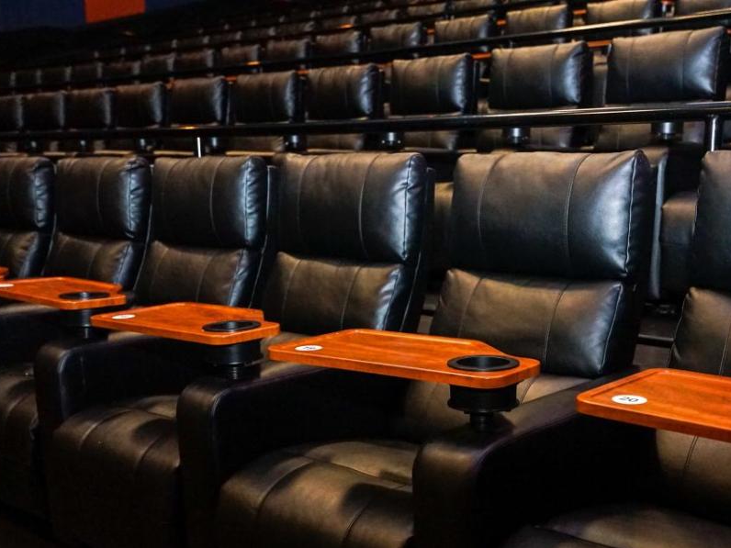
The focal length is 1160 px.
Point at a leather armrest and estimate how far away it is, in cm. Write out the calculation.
Position in the image: (258, 431)
Edges: (185, 513), (343, 370)
Size in pixels = √((343 − 185)² + (513 − 370)²) = 213 px
Real size ≈ 53.2 cm
Depth = focal length × real size / size in pixels = 1160 × 53.2 / 213 = 289.7 cm
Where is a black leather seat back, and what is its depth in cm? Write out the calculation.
Position in the image: (542, 268)
Edges: (418, 440), (612, 153)
Size in pixels = √((612 − 418)² + (440 − 153)²) = 346 px
Real size ≈ 86.6 cm
Depth = focal length × real size / size in pixels = 1160 × 86.6 / 346 = 290.3 cm
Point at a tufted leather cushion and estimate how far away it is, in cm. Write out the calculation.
Position in the image: (348, 241)
Edges: (319, 331), (378, 153)
Size in pixels = √((378 − 319)² + (331 − 153)²) = 188 px
Real size ≈ 53.4 cm
Depth = focal length × real size / size in pixels = 1160 × 53.4 / 188 = 329.5 cm
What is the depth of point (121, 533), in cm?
310.5
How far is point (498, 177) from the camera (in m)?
3.003
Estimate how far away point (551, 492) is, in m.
2.505
